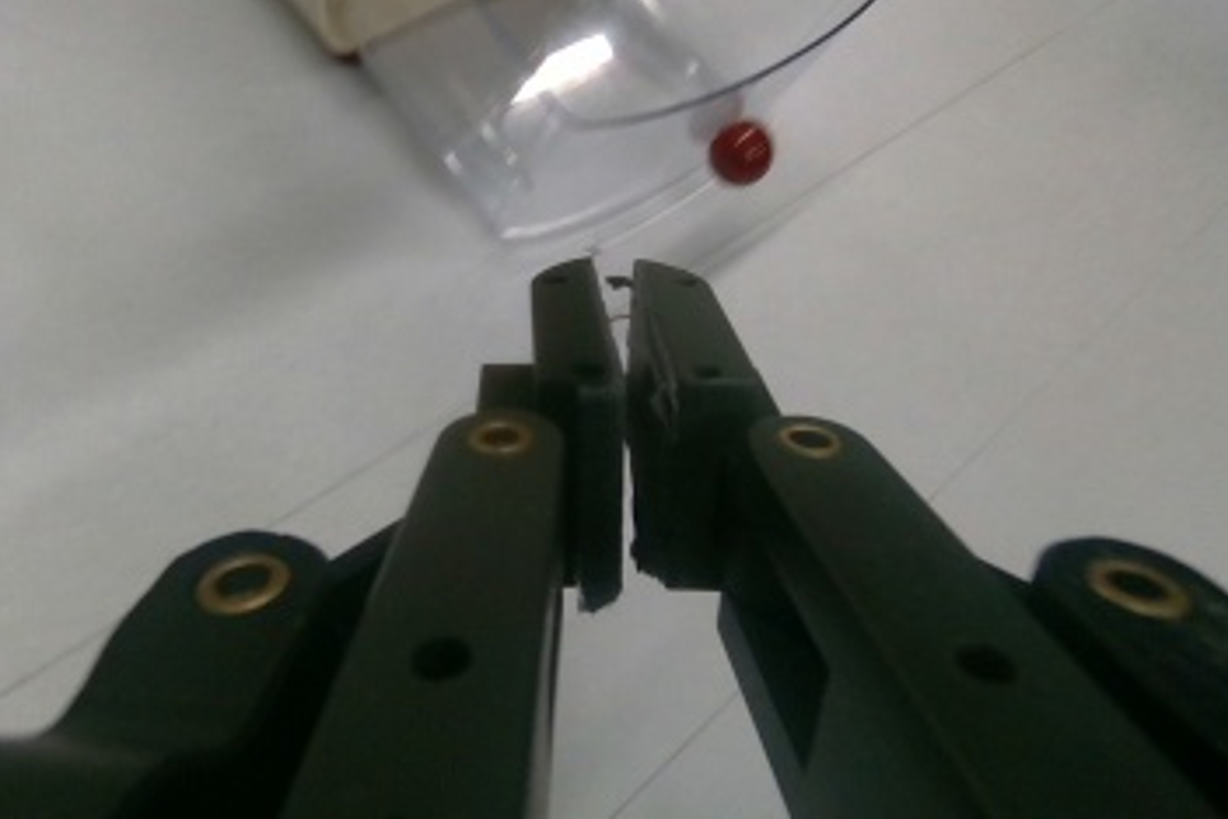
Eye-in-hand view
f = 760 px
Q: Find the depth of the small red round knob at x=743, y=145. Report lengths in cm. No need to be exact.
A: 19 cm
